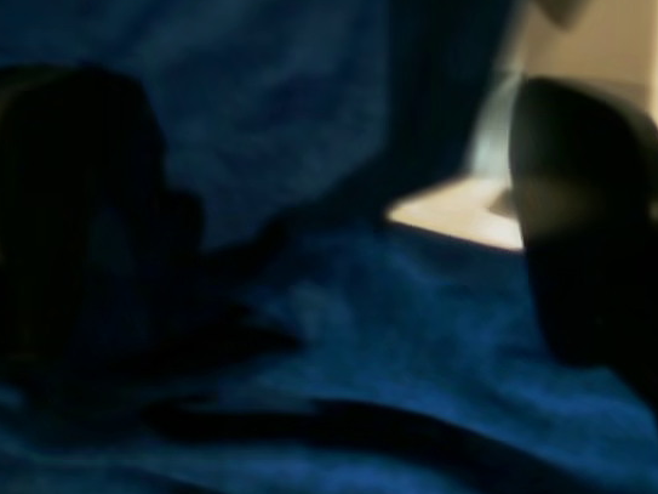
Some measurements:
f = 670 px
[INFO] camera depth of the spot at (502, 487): 12.1 cm
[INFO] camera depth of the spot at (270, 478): 12.3 cm
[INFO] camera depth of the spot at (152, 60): 9.2 cm
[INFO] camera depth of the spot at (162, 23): 8.9 cm
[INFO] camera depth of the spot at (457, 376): 11.0 cm
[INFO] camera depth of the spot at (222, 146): 9.7 cm
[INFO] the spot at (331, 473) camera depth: 12.1 cm
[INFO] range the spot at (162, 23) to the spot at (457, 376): 7.1 cm
